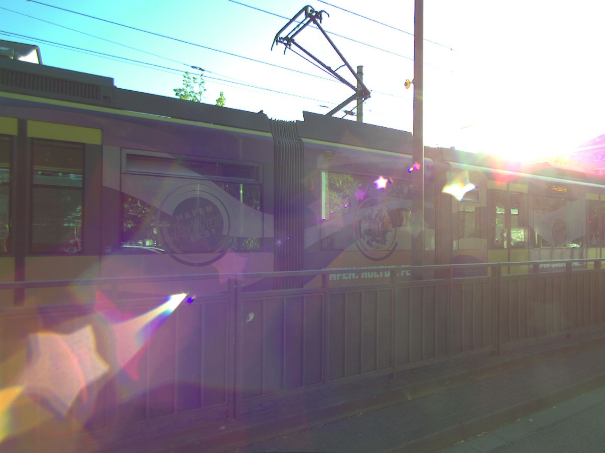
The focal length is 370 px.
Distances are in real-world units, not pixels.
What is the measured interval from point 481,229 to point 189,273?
6220mm

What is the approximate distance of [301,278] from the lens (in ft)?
18.8

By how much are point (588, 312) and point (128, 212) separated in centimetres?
602

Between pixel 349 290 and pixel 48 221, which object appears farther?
pixel 349 290

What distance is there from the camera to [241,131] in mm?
5248

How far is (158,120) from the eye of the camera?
4733 mm

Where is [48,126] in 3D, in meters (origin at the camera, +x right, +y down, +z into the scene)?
(-2.84, -1.08, 4.14)

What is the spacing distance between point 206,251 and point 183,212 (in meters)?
0.59

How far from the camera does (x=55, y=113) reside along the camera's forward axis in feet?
13.6

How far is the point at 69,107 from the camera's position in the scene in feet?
14.0

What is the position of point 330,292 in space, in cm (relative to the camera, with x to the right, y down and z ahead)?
(45, 103, 603)

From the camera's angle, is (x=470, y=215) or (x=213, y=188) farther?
(x=470, y=215)

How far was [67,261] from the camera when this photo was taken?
4211 mm

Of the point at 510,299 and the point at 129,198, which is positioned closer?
the point at 510,299

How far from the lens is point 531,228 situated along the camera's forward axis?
893cm

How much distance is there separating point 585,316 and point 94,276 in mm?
6162

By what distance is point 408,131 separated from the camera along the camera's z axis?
138 inches

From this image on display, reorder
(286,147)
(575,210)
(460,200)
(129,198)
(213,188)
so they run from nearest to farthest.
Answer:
(129,198)
(213,188)
(286,147)
(460,200)
(575,210)

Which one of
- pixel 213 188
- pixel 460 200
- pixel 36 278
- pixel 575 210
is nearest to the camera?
pixel 36 278

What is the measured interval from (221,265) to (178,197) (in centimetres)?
105

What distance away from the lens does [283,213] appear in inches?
220

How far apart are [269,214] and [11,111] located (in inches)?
126

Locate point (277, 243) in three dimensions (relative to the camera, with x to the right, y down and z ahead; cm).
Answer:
(-38, 25, 564)
